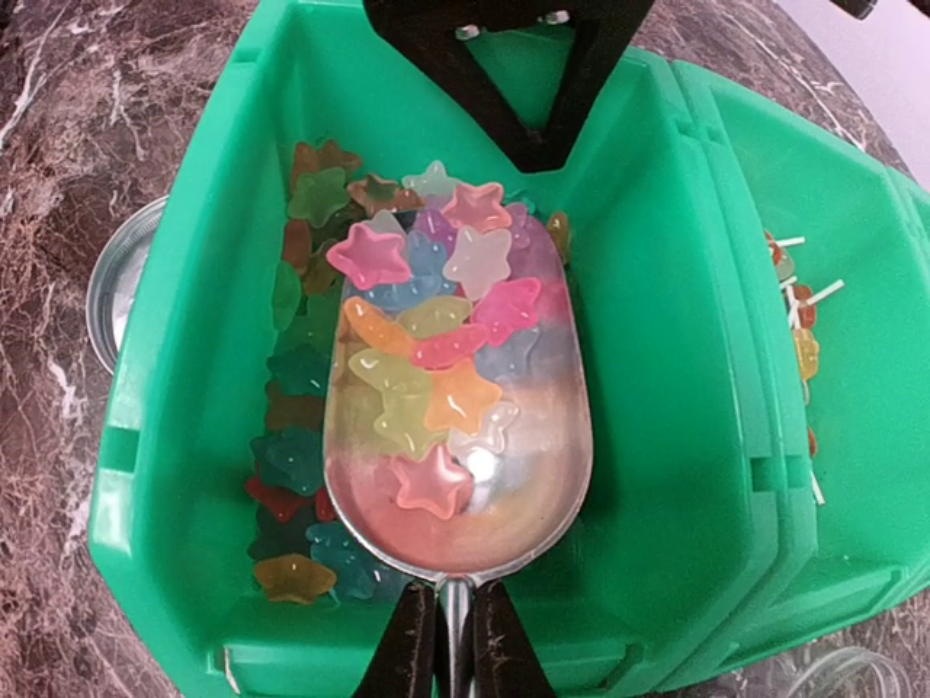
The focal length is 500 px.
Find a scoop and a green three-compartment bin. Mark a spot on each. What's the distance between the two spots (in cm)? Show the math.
Scoop: at (459, 447), depth ≈ 10.1 cm
Green three-compartment bin: at (702, 563), depth ≈ 8.7 cm
Gap in the image plane ≈ 5.5 cm
Depth gap = 10.1 − 8.7 = 1.4 cm
Distance = √(gap in the image plane² + depth gap²) = √(5.5² + 1.4²) = 5.7 cm
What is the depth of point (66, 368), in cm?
15.4
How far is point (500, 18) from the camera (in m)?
0.10
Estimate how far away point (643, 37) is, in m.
0.27
